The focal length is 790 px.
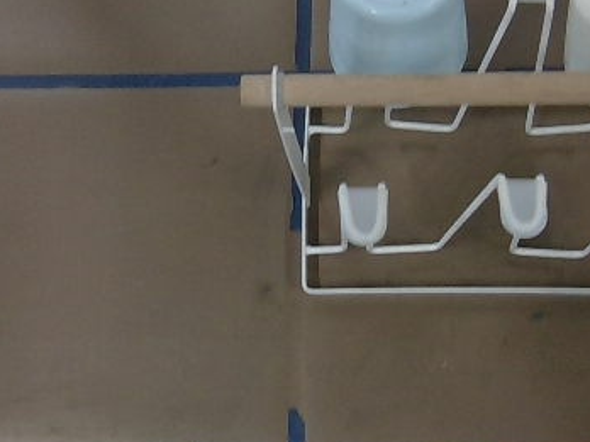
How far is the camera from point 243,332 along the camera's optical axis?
48.5 cm

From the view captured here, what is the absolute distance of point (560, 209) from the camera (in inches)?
18.83

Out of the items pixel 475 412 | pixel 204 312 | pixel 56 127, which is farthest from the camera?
pixel 56 127

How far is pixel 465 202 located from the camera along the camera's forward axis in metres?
0.486

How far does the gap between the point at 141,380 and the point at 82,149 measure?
0.154 m

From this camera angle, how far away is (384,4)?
351 millimetres

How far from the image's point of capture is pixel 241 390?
47.7 cm

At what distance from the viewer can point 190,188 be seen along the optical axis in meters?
0.507

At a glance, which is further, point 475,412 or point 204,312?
point 204,312

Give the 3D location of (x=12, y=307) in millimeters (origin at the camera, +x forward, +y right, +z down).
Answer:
(504, -176, 54)

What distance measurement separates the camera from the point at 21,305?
504 mm

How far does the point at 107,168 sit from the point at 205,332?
0.412 ft

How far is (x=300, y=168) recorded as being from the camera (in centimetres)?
43.6

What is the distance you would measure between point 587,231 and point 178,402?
0.269m

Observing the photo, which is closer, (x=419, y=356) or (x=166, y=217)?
(x=419, y=356)

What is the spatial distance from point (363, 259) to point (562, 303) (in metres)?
0.122

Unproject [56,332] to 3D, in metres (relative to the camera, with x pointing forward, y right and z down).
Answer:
(0.498, -0.147, 0.069)

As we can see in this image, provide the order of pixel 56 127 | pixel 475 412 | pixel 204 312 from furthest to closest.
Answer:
1. pixel 56 127
2. pixel 204 312
3. pixel 475 412

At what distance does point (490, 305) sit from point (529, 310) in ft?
0.076

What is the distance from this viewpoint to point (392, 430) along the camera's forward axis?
46.3cm

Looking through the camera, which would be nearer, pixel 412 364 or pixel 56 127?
pixel 412 364

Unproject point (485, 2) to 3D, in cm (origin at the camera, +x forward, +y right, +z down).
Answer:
(51.3, 12.6, -14.4)

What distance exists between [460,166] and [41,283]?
273mm
